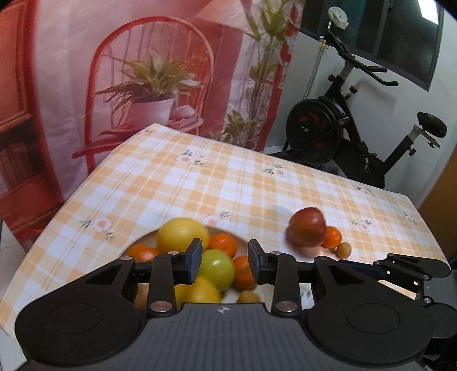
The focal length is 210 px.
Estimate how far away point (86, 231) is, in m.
0.26
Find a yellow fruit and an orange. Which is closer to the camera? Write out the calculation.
Yellow fruit: at (178, 232), depth ≈ 22.6 cm
Orange: at (224, 242), depth ≈ 25.1 cm
Comparison: 22.6 < 25.1
Answer: yellow fruit
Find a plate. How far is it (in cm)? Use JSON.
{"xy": [230, 295], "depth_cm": 23.0}
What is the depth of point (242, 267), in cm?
22.6
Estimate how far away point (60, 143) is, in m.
0.40
